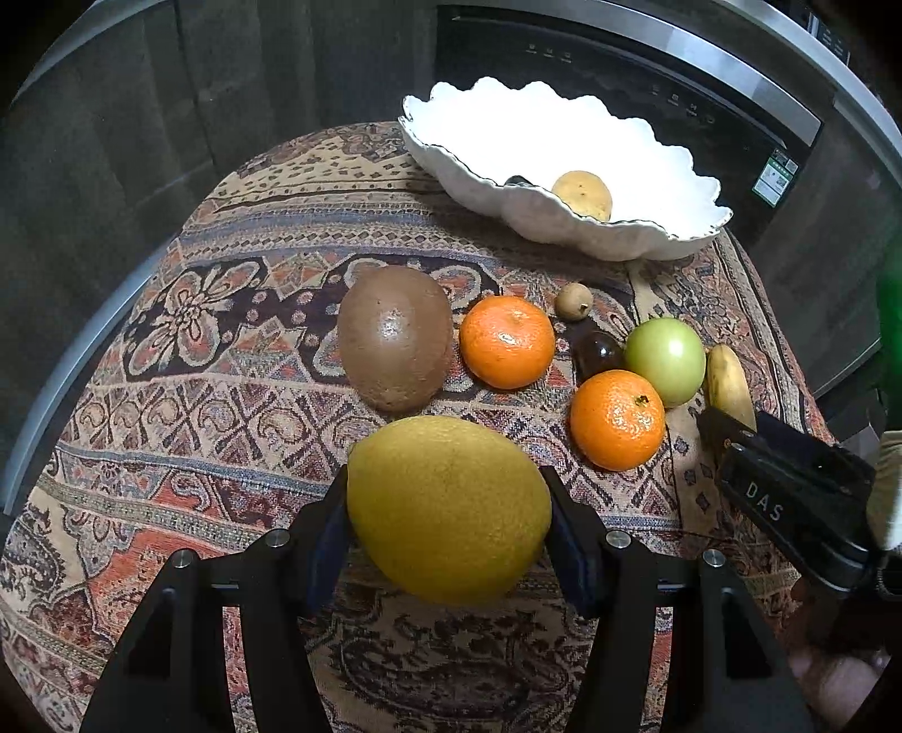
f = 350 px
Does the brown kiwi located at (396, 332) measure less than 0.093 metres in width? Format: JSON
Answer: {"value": true}
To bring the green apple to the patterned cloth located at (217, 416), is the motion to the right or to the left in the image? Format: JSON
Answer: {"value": "left"}
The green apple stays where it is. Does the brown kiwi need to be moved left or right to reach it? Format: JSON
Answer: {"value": "right"}
